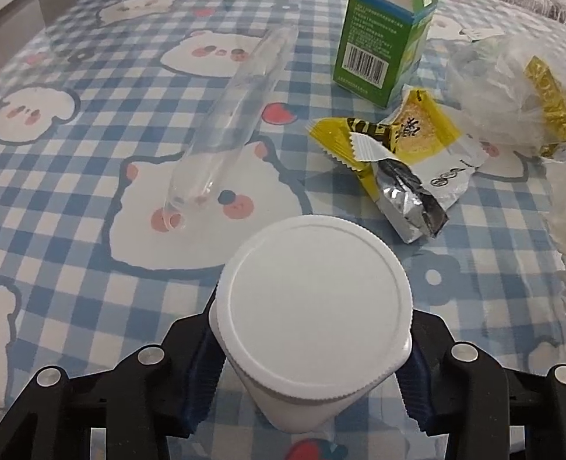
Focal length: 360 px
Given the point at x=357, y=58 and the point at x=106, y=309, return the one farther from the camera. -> the point at x=357, y=58
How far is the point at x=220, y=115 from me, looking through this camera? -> about 22.1 centimetres
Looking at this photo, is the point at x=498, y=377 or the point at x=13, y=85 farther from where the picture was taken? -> the point at x=13, y=85
